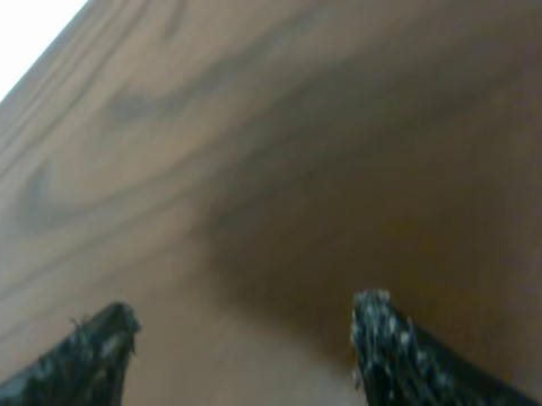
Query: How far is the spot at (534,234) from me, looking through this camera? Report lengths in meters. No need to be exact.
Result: about 0.10 meters
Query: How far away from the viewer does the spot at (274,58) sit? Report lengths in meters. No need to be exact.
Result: about 0.13 meters
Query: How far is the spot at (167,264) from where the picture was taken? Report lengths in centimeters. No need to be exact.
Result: about 14 centimeters
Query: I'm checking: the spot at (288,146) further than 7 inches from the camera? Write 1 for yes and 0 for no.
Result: 0
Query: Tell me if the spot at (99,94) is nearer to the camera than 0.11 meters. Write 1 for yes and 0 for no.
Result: 0
